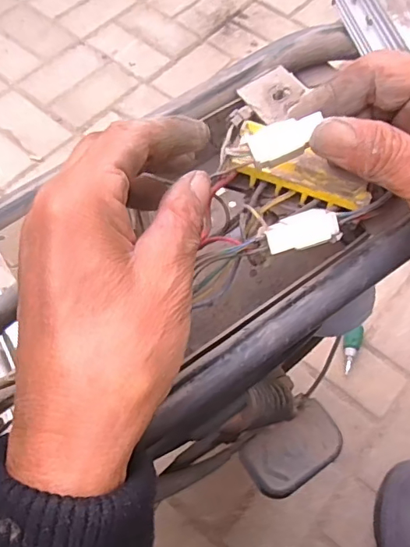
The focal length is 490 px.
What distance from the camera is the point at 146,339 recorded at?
0.165 m

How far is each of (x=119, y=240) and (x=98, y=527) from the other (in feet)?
0.305

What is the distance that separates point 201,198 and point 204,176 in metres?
0.012

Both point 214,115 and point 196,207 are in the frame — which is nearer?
point 196,207

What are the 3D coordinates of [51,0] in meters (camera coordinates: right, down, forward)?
(-0.372, -0.662, 1.259)

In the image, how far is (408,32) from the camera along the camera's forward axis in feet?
0.873

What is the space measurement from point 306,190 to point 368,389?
2.084ft

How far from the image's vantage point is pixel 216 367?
242 millimetres

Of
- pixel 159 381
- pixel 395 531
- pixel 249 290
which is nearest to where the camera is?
pixel 159 381

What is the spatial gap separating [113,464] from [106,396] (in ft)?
0.076

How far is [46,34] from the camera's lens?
1.198m

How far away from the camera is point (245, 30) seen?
1.211 metres

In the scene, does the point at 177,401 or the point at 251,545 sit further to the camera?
the point at 251,545

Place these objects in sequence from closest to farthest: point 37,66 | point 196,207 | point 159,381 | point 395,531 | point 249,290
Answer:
point 159,381, point 196,207, point 249,290, point 395,531, point 37,66

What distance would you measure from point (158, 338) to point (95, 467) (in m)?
0.046

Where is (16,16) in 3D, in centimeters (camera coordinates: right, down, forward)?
(-44.9, -61.0, 123.3)

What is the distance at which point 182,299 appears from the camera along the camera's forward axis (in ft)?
0.597

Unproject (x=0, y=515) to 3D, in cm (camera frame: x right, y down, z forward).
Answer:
(-6.0, 7.1, 14.2)

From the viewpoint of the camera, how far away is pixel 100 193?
0.563 ft

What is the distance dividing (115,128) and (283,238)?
9.1cm

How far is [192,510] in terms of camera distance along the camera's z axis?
27.68 inches

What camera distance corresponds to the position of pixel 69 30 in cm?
120.4

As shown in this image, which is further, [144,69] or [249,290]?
[144,69]
